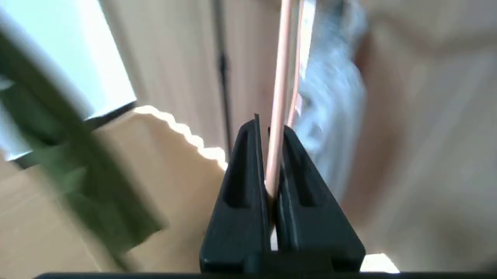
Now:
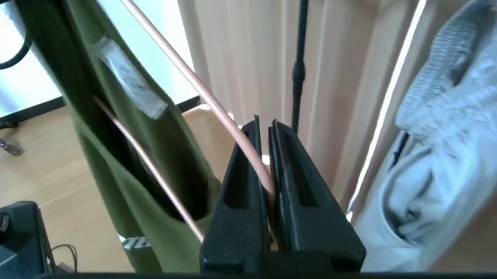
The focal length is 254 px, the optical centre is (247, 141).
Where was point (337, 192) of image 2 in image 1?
hidden
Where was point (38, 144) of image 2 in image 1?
out of view
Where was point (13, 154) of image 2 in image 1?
out of view
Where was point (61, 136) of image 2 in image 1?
out of view
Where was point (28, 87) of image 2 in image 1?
out of view
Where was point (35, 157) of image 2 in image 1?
out of view
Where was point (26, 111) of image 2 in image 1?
out of view
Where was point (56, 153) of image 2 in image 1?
out of view
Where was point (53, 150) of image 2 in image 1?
out of view
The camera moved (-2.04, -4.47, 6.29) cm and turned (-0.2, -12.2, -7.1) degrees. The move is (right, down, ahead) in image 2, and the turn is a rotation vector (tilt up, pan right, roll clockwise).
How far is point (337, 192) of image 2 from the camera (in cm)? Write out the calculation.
Match in image 1: hidden, so can't triangulate
Estimated depth ≈ 101.4 cm
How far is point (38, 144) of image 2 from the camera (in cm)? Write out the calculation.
Match in image 1: out of view, so can't triangulate
Estimated depth ≈ 182.2 cm
